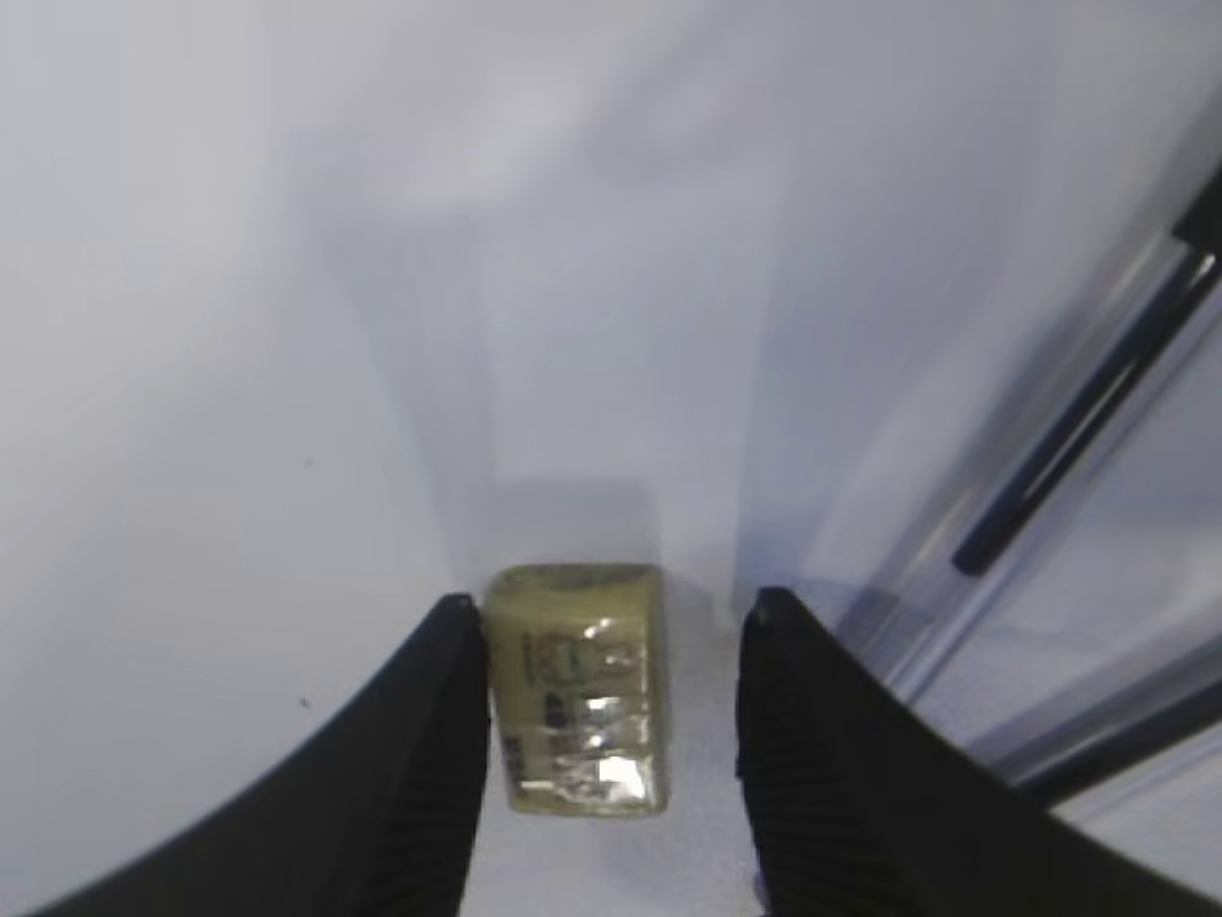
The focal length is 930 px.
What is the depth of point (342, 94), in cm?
10.8
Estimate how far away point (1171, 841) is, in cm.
13.1
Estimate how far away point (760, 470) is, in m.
0.119
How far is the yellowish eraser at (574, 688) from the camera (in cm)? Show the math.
Actual size ≈ 3.3 cm
Opposite edges: (571, 565), (579, 817)
Size in the image = sqrt((579 - 571)^2 + (817 - 565)^2) = 252 px
Distance from the camera = focal length * actual size / size in the image = 930 * 3.3 / 252 = 12.2 cm
